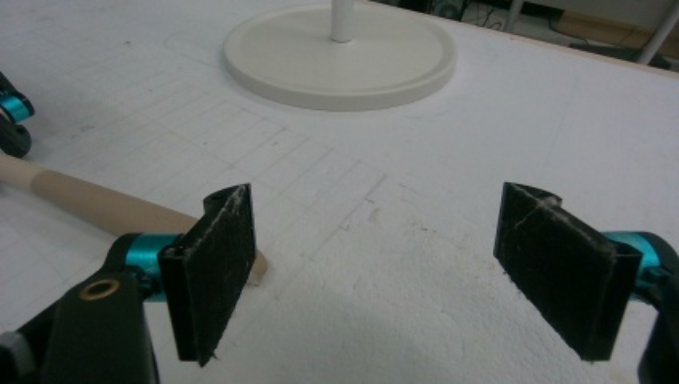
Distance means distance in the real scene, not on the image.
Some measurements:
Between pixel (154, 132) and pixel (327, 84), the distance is one hundred twenty-three millimetres.
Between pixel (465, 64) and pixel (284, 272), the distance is two hundred fifty-five millimetres.
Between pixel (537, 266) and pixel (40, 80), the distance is three hundred fifty-nine millimetres.
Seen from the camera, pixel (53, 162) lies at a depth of two hundred five millimetres.
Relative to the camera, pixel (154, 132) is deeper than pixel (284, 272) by seventy-four millimetres.
